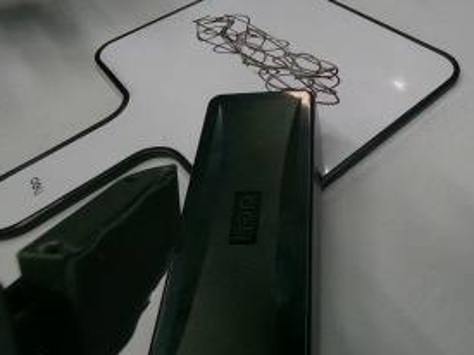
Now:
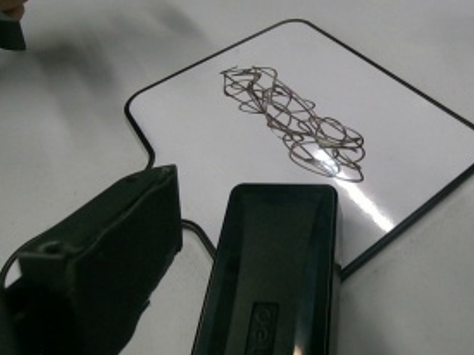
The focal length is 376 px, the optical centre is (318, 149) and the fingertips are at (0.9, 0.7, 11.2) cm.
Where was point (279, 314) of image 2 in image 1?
[262, 200]
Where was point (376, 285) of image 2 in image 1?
[356, 190]
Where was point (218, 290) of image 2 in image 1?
[198, 186]
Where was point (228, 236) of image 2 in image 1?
[207, 140]
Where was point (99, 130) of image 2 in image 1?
[68, 76]
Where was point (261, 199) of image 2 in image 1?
[239, 105]
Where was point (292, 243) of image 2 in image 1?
[271, 141]
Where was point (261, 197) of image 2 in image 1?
[239, 104]
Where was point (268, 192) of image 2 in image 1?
[245, 99]
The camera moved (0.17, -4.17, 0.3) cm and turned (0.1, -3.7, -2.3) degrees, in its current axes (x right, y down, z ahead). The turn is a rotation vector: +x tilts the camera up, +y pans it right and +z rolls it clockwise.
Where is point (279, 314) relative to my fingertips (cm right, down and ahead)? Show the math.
Same point in image 1: (262, 200)
Lens distortion: small
Corrected for the turn = (262, 200) rotated by (-0.1, 3.7, 2.3) degrees = (285, 198)
Disparity in y = 198 - 314 = -116 px
Pixels from centre = 198 - 149 = 49 px
Depth = (focal length * move down - pixels from centre * move ahead) / disparity = (376 * (-4.17) - 49 * 0.3) / (-116) = (-1567.92 - 14.7) / (-116) = -1582.62 / (-116) = 13.6 cm
Right of the camera = (x - centre x) * depth / focal length = (279 - 318) * 13.6 / 376 = -1.4 cm
Down from the camera = (y - centre y) * depth / focal length = (314 - 149) * 13.6 / 376 = 6.0 cm
From the fingertips = (right, down, depth) - fingertips = (-1.4, 6.0, 13.6) - (0.9, 0.7, 11.2) = (-2.3, 5.3, 2.4) cm
Between the fingers? no
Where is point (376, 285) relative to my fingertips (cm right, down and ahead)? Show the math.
Same point in image 1: (356, 190)
Lens distortion: small
Corrected for the turn = (356, 190) rotated by (-0.1, 3.7, 2.3) degrees = (379, 193)
Disparity in y = 193 - 285 = -92 px
Pixels from centre = 193 - 149 = 44 px
Depth = (focal length * move down - pixels from centre * move ahead) / disparity = (376 * (-4.17) - 44 * 0.3) / (-92) = (-1567.92 - 13.2) / (-92) = -1581.12 / (-92) = 17.2 cm
Right of the camera = (x - centre x) * depth / focal length = (376 - 318) * 17.2 / 376 = 2.7 cm
Down from the camera = (y - centre y) * depth / focal length = (285 - 149) * 17.2 / 376 = 6.2 cm
From the fingertips = (right, down, depth) - fingertips = (2.7, 6.2, 17.2) - (0.9, 0.7, 11.2) = (1.8, 5.5, 6.0) cm
Between the fingers? no
